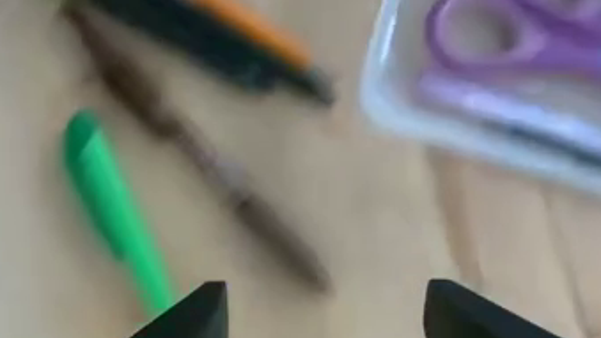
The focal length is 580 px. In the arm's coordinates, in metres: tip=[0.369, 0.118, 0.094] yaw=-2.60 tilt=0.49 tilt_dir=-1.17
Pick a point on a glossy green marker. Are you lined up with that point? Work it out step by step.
Glossy green marker: pixel (133, 253)
Where the gripper would land: (294, 303)
Error right in the image ≈ -0.057 m
Error up in the image ≈ 0.018 m
Image right, in the arm's axes = (cos(yaw), sin(yaw)) = (cos(-2.60), sin(-2.60)) = (-0.857, -0.516)
Image up, in the arm's axes = (-sin(yaw), cos(yaw)) = (0.516, -0.857)
Move = error right · image right + error up · image up = -0.057 · (-0.857, -0.516) + 0.018 · (0.516, -0.857) = (0.058, 0.014) m
New position = tip + move = (0.369, 0.118) + (0.058, 0.014) = (0.427, 0.132) m
Length of the move = √(0.058² + 0.014²) = 0.060 m
Lined up (within 0.02 m)? 0.060 ≥ 0.02, so no
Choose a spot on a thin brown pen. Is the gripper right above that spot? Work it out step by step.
Thin brown pen: pixel (202, 163)
Where the gripper would land: (294, 303)
Error right in the image ≈ -0.034 m
Error up in the image ≈ 0.052 m
Image right, in the arm's axes = (cos(yaw), sin(yaw)) = (cos(-2.60), sin(-2.60)) = (-0.857, -0.516)
Image up, in the arm's axes = (-sin(yaw), cos(yaw)) = (0.516, -0.857)
Move = error right · image right + error up · image up = -0.034 · (-0.857, -0.516) + 0.052 · (0.516, -0.857) = (0.056, -0.027) m
New position = tip + move = (0.369, 0.118) + (0.056, -0.027) = (0.425, 0.091) m
Length of the move = √(0.056² + (-0.027)²) = 0.062 m
Lined up (within 0.02 m)? 0.062 ≥ 0.02, so no
